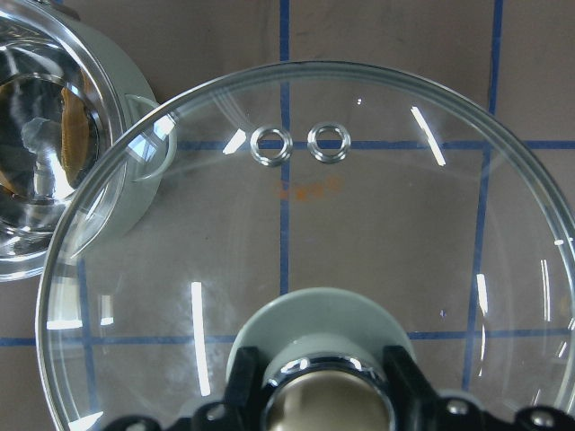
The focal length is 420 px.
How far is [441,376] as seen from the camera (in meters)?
0.472

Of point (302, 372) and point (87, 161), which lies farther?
point (87, 161)

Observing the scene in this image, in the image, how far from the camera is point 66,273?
0.650 feet

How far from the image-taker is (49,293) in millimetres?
191

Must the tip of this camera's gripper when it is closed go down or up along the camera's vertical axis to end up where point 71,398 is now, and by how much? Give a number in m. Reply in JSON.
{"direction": "down", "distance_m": 0.026}

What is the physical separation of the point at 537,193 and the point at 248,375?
15.9 cm

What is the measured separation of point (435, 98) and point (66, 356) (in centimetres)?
21.0

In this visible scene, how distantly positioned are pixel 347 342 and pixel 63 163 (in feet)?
1.273

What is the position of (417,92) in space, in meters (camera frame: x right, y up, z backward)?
(0.057, 0.055, -0.190)

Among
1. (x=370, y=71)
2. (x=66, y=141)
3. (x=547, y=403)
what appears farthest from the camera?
(x=66, y=141)

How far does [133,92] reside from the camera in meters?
0.358

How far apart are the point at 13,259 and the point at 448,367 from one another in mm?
458

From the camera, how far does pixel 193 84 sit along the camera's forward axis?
0.457 meters

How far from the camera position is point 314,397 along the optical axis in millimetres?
120

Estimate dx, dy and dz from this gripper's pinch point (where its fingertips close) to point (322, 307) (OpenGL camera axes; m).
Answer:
(0.000, 0.027, 0.014)

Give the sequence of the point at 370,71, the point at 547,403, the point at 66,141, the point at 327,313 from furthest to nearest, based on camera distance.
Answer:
1. the point at 66,141
2. the point at 547,403
3. the point at 370,71
4. the point at 327,313

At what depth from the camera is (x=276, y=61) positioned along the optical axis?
45.6cm

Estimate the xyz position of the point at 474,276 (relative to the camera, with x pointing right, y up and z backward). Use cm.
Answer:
(20.3, -7.1, -46.2)

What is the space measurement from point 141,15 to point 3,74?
148 millimetres

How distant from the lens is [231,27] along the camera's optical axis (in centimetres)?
44.8

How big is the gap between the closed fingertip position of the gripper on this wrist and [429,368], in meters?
0.371

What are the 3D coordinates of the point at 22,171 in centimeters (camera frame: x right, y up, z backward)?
(-27.5, 4.2, -41.9)

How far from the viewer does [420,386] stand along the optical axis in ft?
0.405

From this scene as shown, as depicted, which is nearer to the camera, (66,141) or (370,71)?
(370,71)

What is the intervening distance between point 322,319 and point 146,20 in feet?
1.378

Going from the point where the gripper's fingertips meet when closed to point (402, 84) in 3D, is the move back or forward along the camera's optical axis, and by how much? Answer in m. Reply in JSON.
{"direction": "forward", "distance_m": 0.029}

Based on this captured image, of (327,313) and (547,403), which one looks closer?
(327,313)
